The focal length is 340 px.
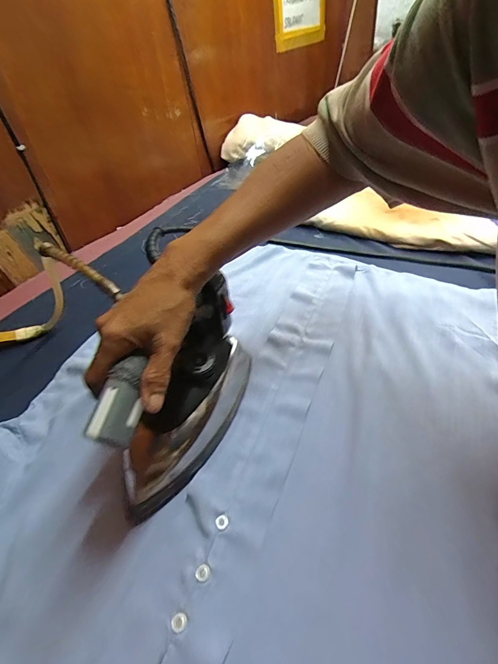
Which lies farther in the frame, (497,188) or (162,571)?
(162,571)

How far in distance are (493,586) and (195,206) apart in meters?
0.744

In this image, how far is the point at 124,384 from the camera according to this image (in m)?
0.265

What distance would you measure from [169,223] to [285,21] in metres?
0.803

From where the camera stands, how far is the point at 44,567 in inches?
12.25

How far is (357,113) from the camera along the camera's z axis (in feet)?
0.819

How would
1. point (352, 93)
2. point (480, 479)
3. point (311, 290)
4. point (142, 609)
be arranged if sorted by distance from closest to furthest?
1. point (352, 93)
2. point (142, 609)
3. point (480, 479)
4. point (311, 290)

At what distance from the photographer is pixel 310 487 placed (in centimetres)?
32.6

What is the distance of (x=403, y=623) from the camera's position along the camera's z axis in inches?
10.32

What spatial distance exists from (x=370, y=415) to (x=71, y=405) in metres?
0.326

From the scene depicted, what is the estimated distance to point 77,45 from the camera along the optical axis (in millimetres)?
443

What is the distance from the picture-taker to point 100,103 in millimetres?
650

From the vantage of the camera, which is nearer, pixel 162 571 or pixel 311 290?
pixel 162 571

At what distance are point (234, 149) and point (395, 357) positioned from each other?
2.389 feet

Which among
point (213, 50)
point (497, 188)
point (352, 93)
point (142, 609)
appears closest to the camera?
point (497, 188)

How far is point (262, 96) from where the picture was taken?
1010 mm

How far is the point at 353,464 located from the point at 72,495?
0.260 meters

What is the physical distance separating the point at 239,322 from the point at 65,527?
273mm

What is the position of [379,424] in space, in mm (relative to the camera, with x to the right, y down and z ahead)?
(133, 88, 355)

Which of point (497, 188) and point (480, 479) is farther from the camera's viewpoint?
point (480, 479)

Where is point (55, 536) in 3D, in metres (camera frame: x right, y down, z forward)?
(-0.163, 0.169, 0.325)

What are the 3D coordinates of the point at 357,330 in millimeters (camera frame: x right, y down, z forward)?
(143, -7, 444)

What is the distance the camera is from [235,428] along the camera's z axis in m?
0.372
